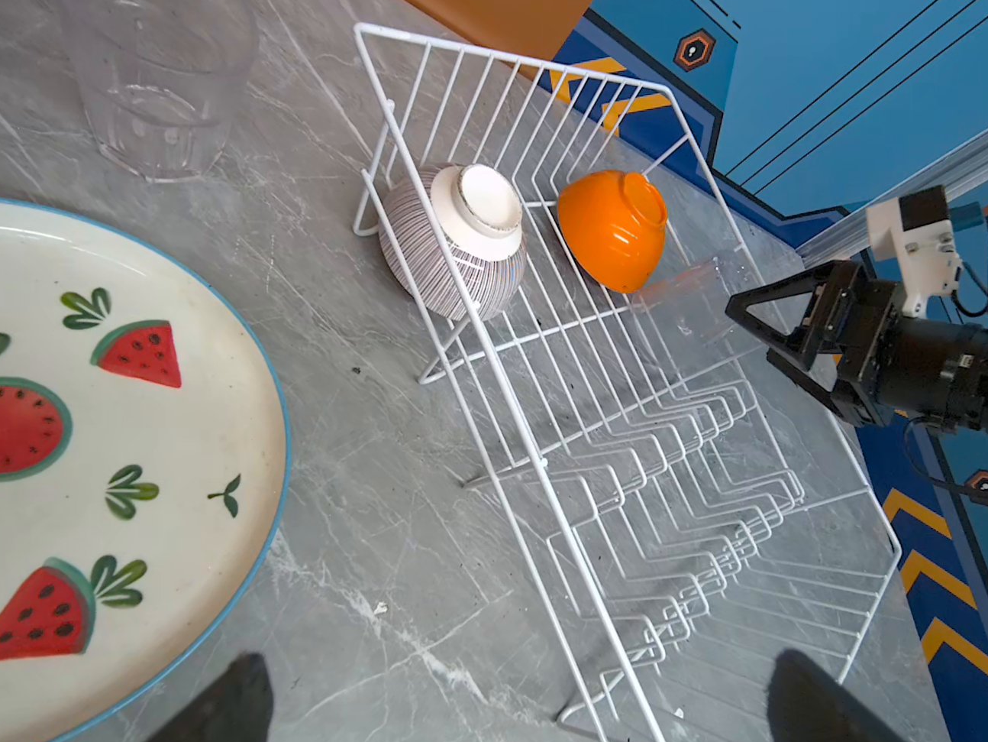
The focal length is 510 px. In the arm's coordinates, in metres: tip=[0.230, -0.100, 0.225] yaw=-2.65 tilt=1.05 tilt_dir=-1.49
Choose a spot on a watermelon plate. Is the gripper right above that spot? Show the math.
Watermelon plate: pixel (9, 455)
Going straight down, the gripper lands at: (269, 672)
Error right in the image ~ -0.117 m
Error up in the image ~ 0.074 m
Image right, in the arm's axes = (cos(yaw), sin(yaw)) = (cos(-2.65), sin(-2.65)) = (-0.882, -0.472)
Image up, in the arm's axes = (-sin(yaw), cos(yaw)) = (0.472, -0.882)
Move = error right * image right + error up * image up = -0.117 * (-0.882, -0.472) + 0.074 * (0.472, -0.882) = (0.138, -0.010) m
Target = tip + move = (0.230, -0.100) + (0.138, -0.010) = (0.368, -0.110) m
Distance to move = sqrt(0.138**2 + (-0.010)**2) = 0.138 m
Lined up (within 0.02 m)? 0.138 >= 0.02, so no
